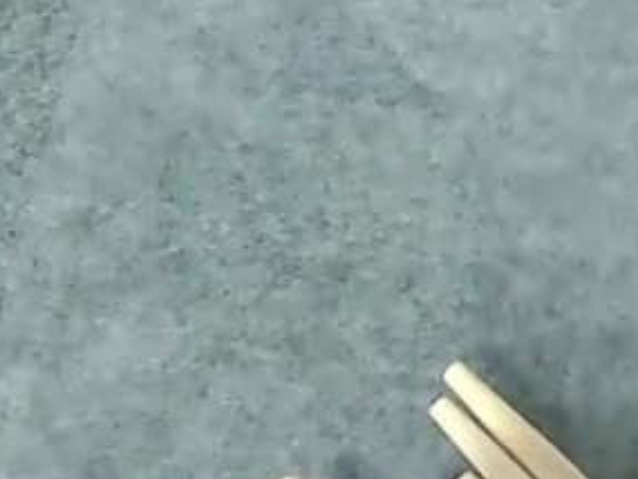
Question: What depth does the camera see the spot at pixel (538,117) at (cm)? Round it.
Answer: About 16 centimeters

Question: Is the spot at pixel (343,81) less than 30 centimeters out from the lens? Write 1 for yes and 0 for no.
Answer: 1

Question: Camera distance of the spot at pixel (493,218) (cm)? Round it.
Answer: About 16 centimeters

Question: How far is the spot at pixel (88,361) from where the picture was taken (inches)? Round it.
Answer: About 7 inches

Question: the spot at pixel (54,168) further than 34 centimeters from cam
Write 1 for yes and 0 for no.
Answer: 0

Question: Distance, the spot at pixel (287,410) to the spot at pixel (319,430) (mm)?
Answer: About 6 millimeters

